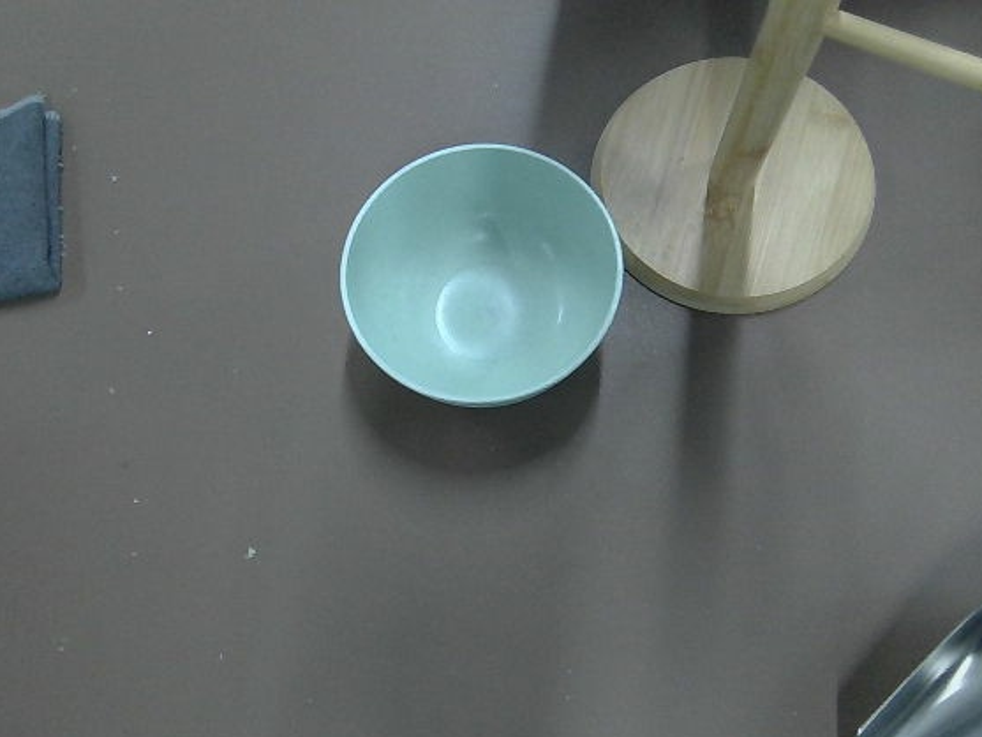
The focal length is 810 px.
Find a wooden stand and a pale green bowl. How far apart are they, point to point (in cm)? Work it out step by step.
Wooden stand: at (732, 175), depth ≈ 41.3 cm
Pale green bowl: at (482, 265), depth ≈ 43.1 cm
Offset across the image ≈ 13.4 cm
Depth offset = 43.1 − 41.3 = 1.8 cm
Straight-line distance = √(offset across the image² + depth offset²) = √(13.4² + 1.8²) = 13.5 cm
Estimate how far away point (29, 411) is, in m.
0.441
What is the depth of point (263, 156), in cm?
47.1
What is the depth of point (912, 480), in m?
0.401
